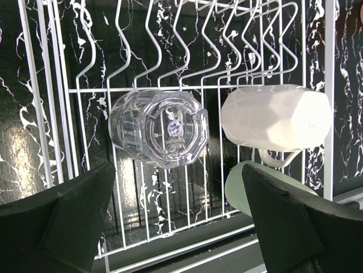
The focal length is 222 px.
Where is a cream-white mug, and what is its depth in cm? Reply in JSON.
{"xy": [278, 116], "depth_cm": 22.7}
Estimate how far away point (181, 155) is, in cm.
19.0
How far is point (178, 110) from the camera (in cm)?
18.5
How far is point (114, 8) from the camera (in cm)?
26.2
